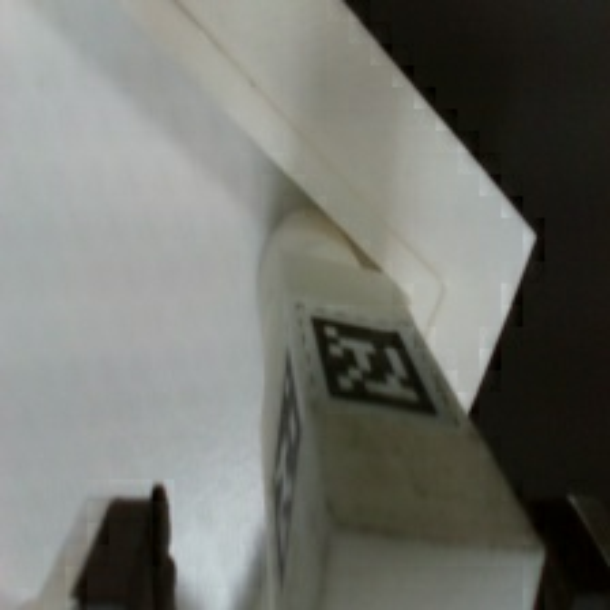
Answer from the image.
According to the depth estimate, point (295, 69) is 0.107 metres from the camera.
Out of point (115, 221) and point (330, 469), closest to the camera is point (330, 469).
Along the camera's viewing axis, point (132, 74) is 0.126 metres out.
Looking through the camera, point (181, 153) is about 0.132 metres away.
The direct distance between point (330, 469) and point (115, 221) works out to 0.098 metres.
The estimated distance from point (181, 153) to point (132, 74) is 0.018 metres.
